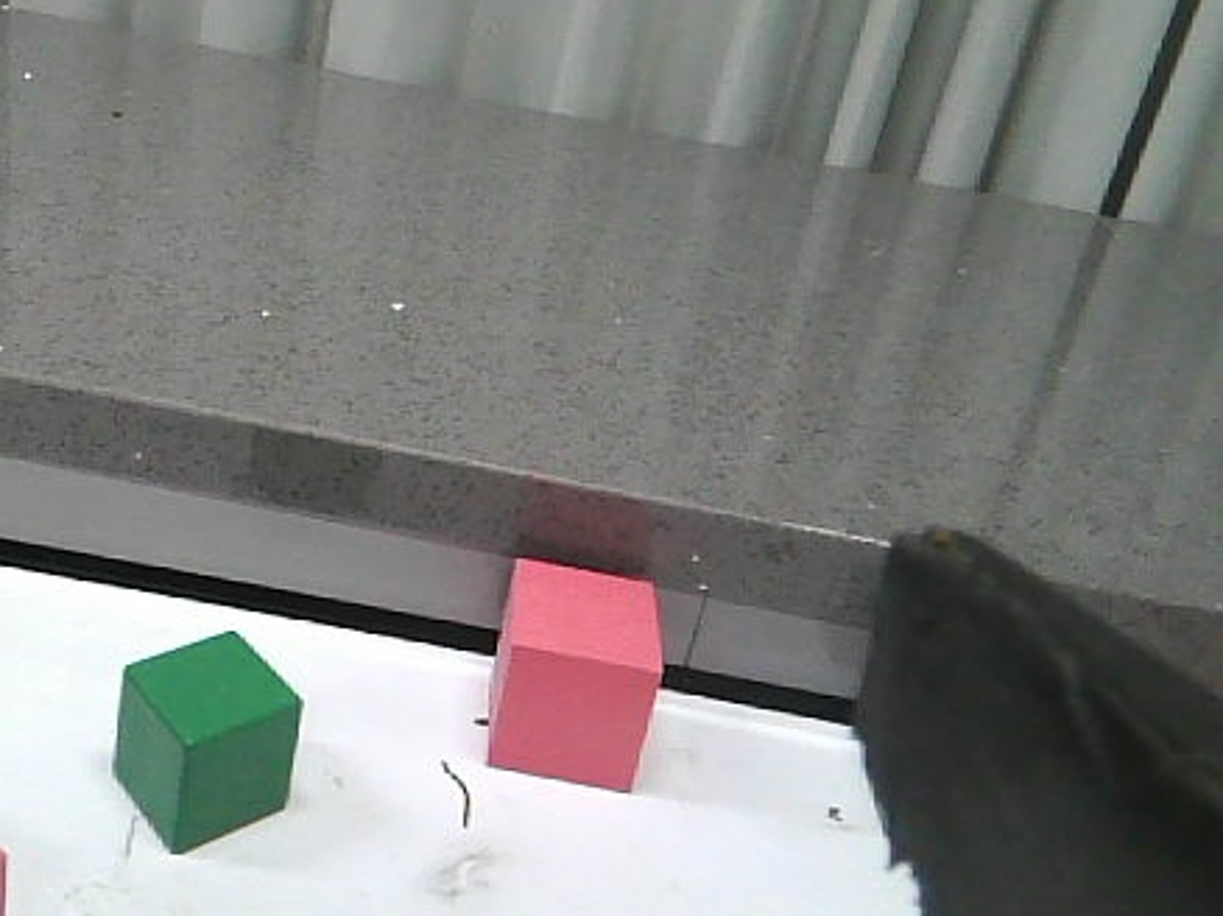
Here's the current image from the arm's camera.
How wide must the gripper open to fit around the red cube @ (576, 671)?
0.061 meters

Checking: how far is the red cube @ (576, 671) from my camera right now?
0.528 meters

